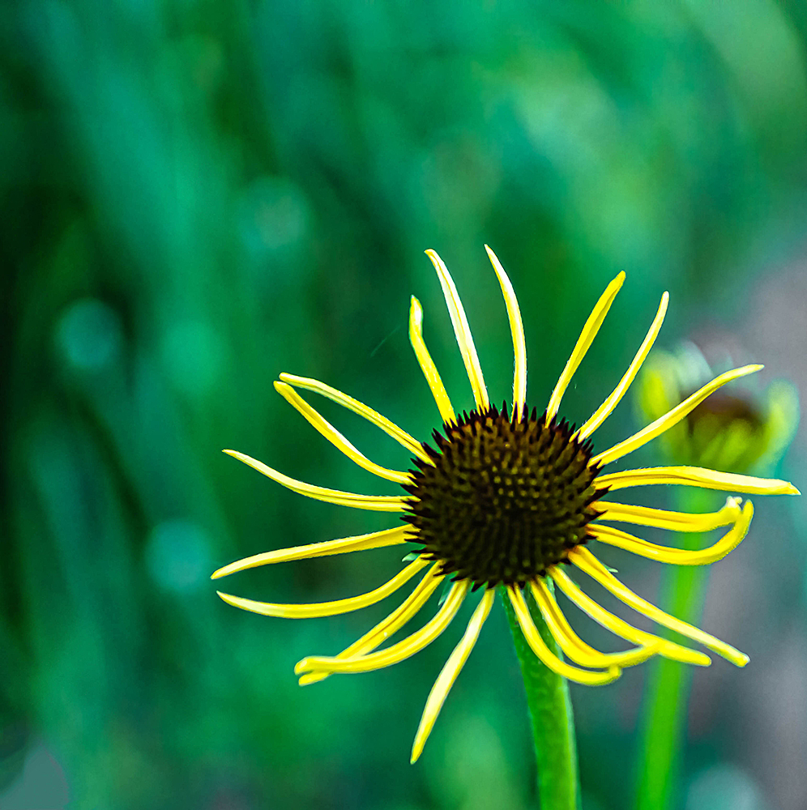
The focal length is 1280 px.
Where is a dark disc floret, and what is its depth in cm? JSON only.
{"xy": [502, 496], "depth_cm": 18.4}
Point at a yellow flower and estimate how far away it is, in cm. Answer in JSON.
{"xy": [509, 513], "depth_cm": 18.0}
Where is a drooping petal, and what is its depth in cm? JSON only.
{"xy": [328, 606], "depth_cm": 16.8}
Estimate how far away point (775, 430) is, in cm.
27.3
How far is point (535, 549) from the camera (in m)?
0.17
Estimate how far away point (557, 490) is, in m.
0.18
